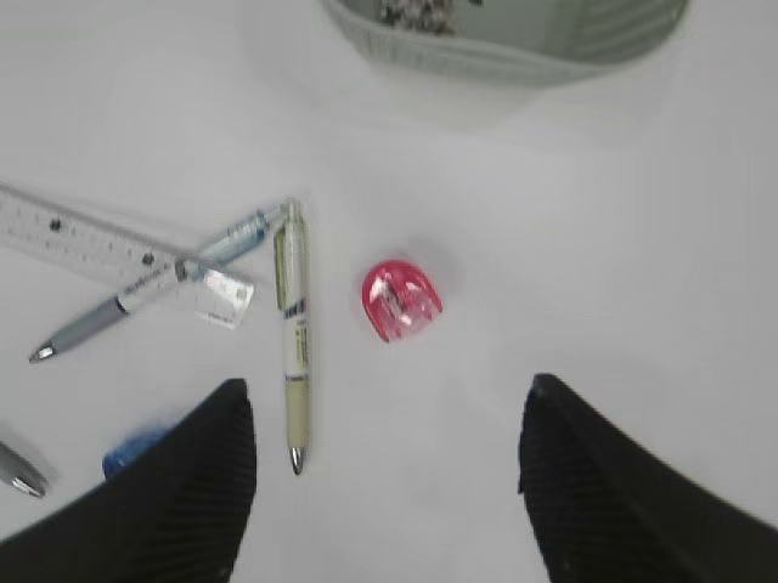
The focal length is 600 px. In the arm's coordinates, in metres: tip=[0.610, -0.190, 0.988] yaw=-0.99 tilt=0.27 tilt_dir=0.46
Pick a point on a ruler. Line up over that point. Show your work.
Ruler: pixel (116, 255)
Spot straight below the gripper: (366, 258)
Gap right in the image ≈ -0.127 m
Gap up in the image ≈ 0.003 m
Image right, in the arm's axes = (cos(yaw), sin(yaw)) = (cos(-0.99), sin(-0.99)) = (0.549, -0.836)
Image up, in the arm's axes = (-sin(yaw), cos(yaw)) = (0.836, 0.549)
Move = gap right × image right + gap up × image up = -0.127 × (0.549, -0.836) + 0.003 × (0.836, 0.549) = (-0.067, 0.108) m
Target = tip + move = (0.610, -0.190) + (-0.067, 0.108) = (0.543, -0.082) m
Length of the move = √((-0.067)² + 0.108²) = 0.127 m
Lined up before the move (within 0.02 m)? 0.127 ≥ 0.02, so no
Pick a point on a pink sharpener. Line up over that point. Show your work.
Pink sharpener: pixel (401, 300)
Spot straight below the gripper: (366, 258)
Gap right in the image ≈ 0.018 m
Gap up in the image ≈ -0.019 m
Image right, in the arm's axes = (cos(yaw), sin(yaw)) = (cos(-0.99), sin(-0.99)) = (0.549, -0.836)
Image up, in the arm's axes = (-sin(yaw), cos(yaw)) = (0.836, 0.549)
Move = gap right × image right + gap up × image up = 0.018 × (0.549, -0.836) + (-0.019) × (0.836, 0.549) = (-0.006, -0.025) m
Target = tip + move = (0.610, -0.190) + (-0.006, -0.025) = (0.604, -0.215) m
Length of the move = √((-0.006)² + (-0.025)²) = 0.026 m
Lined up before the move (within 0.02 m)? 0.026 ≥ 0.02, so no
